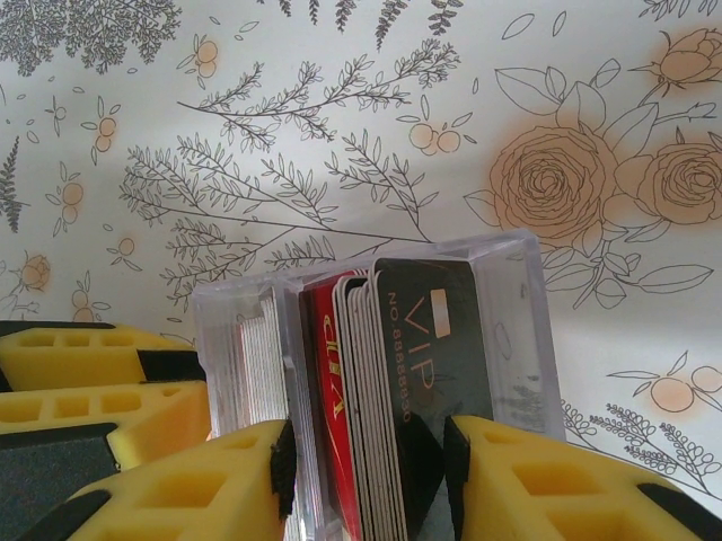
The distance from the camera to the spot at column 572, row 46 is 14.9 centimeters.
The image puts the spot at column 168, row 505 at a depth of 6.9 centimeters.
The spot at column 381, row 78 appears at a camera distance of 16.8 centimeters.
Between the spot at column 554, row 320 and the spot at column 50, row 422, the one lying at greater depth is the spot at column 554, row 320.
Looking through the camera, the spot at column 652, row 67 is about 14.2 centimeters away.
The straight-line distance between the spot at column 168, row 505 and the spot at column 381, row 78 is 15.4 centimeters.
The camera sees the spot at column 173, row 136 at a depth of 19.6 centimeters.
